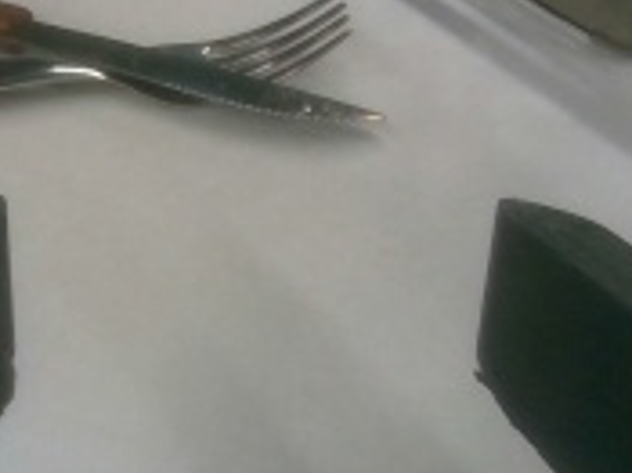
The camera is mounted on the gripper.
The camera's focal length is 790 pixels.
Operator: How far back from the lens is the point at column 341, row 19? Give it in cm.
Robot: 21.1 centimetres
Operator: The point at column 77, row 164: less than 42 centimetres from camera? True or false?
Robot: true
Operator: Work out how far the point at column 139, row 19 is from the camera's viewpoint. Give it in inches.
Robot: 9.1 inches
